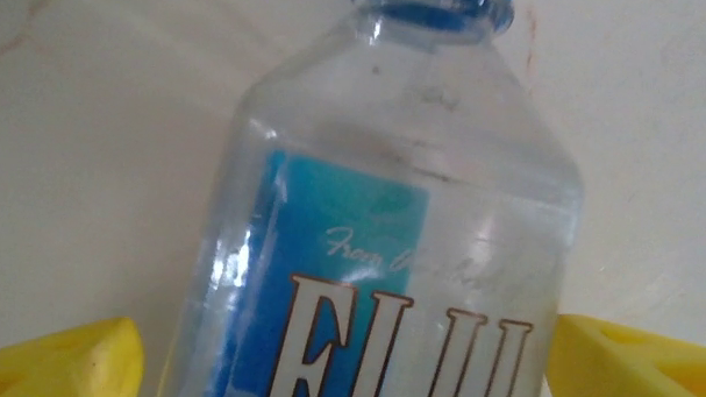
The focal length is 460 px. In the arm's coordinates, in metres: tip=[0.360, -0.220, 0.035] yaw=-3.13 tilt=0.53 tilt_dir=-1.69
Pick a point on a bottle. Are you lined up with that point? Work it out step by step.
Bottle: at (392, 276)
Spot straight below the gripper: (342, 340)
Gap right in the image ≈ 0.006 m
Gap up in the image ≈ 0.017 m
Image right, in the arm's axes = (cos(yaw), sin(yaw)) = (cos(-3.13), sin(-3.13)) = (-1.000, -0.012)
Image up, in the arm's axes = (-sin(yaw), cos(yaw)) = (0.012, -1.000)
Move = gap right × image right + gap up × image up = 0.006 × (-1.000, -0.012) + 0.017 × (0.012, -1.000) = (-0.006, -0.017) m
Goal = tip + move = (0.360, -0.220) + (-0.006, -0.017) = (0.354, -0.237) m
Distance to move = √((-0.006)² + (-0.017)²) = 0.018 m
Lined up (within 0.02 m)? 0.018 < 0.02, so yes
